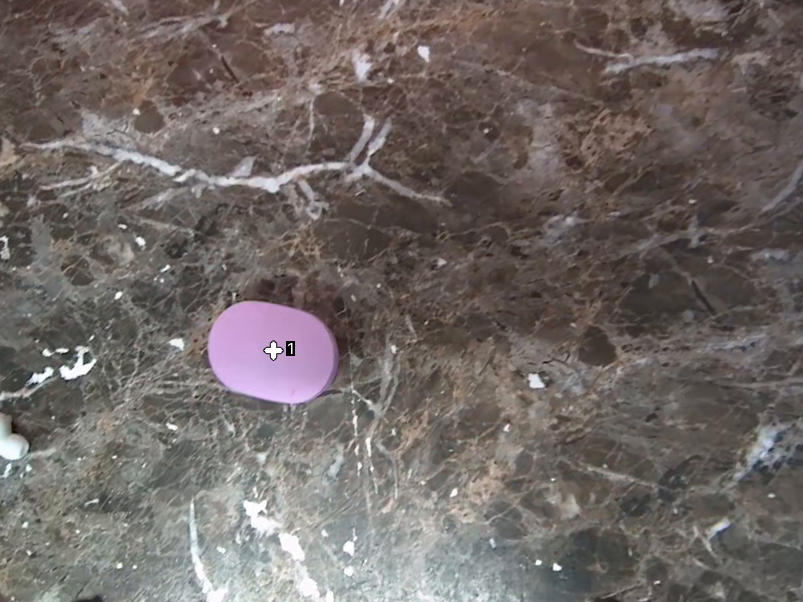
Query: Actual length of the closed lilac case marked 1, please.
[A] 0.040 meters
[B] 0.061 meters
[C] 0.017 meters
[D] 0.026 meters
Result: [B] 0.061 meters
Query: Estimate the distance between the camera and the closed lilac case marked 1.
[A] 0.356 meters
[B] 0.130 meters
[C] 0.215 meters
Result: [C] 0.215 meters
